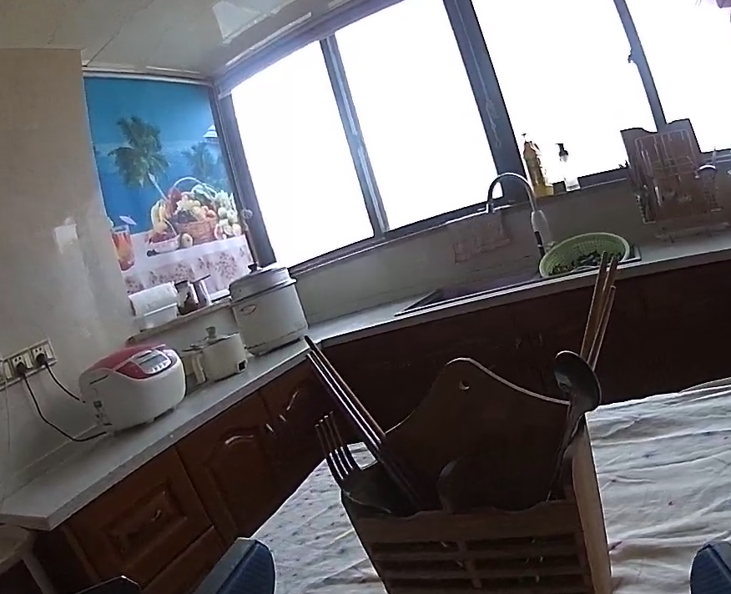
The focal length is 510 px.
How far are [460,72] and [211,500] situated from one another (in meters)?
1.929

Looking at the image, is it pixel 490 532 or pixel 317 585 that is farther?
pixel 317 585

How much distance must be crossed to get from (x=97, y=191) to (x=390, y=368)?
1317 millimetres

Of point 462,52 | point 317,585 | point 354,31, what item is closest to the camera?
point 317,585

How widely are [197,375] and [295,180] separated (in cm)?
127.9

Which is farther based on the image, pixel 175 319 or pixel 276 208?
pixel 276 208

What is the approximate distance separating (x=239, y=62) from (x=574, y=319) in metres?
2.233

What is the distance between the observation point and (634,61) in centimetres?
174.9

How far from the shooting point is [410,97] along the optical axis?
2.252 metres

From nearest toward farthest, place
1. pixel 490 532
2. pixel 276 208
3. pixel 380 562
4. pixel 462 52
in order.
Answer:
1. pixel 490 532
2. pixel 380 562
3. pixel 462 52
4. pixel 276 208

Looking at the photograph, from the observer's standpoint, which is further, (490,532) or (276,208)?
(276,208)

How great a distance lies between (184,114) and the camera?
241.7 centimetres

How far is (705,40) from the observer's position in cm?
159.1

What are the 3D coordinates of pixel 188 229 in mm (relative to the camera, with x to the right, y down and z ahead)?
(-837, -339, 2309)

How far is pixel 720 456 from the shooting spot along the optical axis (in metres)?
0.374

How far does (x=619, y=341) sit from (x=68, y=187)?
6.319ft

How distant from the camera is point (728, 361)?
1.144 metres

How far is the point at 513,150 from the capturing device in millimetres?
2064

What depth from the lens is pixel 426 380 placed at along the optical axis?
1.610m

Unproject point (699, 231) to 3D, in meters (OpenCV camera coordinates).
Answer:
(1.091, -0.268, 1.458)

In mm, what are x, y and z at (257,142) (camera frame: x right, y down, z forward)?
(-603, -839, 2656)

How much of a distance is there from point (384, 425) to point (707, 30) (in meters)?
2.046

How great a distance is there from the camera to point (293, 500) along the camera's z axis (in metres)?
0.644
